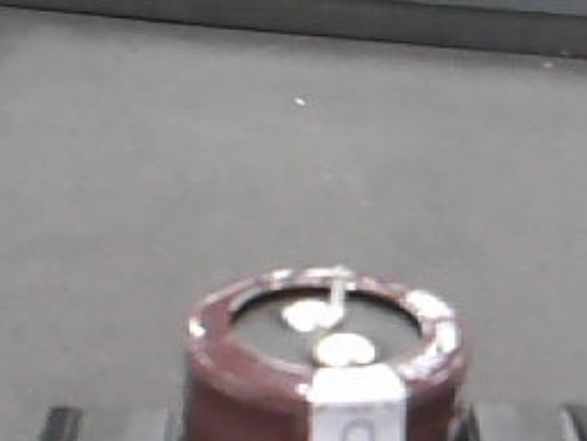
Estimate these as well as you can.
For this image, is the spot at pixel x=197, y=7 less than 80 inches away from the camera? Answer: Yes.
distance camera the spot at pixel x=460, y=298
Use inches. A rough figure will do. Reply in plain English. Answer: Along the camera's viewing axis, the spot at pixel x=460, y=298 is 27 inches out.
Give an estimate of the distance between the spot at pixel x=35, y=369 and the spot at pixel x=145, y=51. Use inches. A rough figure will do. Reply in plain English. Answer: From the spot at pixel x=35, y=369 to the spot at pixel x=145, y=51 it is 15 inches.
